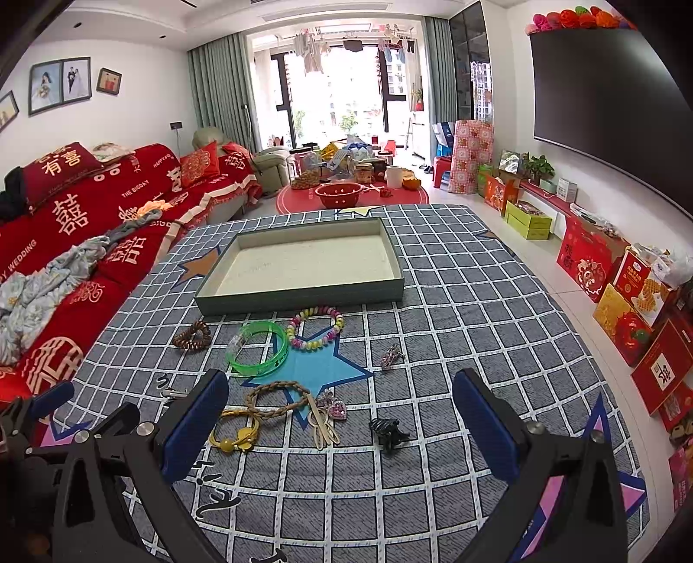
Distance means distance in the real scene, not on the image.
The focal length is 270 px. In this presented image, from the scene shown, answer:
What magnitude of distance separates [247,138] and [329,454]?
3.647 metres

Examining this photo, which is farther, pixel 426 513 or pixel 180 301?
pixel 180 301

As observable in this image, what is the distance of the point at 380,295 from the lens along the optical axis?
33.8 centimetres

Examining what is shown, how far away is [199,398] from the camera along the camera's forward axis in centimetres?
8.0

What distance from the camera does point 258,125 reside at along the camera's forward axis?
9.424 feet

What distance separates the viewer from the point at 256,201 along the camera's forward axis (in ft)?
7.908

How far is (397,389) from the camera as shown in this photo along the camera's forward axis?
0.799 feet

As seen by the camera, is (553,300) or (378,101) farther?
(378,101)

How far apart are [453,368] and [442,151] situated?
3.250 metres

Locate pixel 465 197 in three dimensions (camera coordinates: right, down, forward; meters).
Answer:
(1.241, -0.965, 2.279)

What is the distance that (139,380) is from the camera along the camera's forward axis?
0.266 m

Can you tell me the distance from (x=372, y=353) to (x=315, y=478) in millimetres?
145

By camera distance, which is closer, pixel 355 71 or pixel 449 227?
pixel 449 227

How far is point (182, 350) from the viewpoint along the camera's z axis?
30.7cm

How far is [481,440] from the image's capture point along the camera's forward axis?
74 millimetres

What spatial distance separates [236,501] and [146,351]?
261 mm

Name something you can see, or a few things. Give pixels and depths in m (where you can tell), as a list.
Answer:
- small crystal clip [390,355]: 0.266 m
- pink heart charm [335,409]: 0.227 m
- shallow green tray [302,296]: 0.335 m
- red-covered sofa [78,225]
- green bangle [256,347]

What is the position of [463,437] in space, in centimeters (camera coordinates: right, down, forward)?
(10.8, 12.3, 19.1)
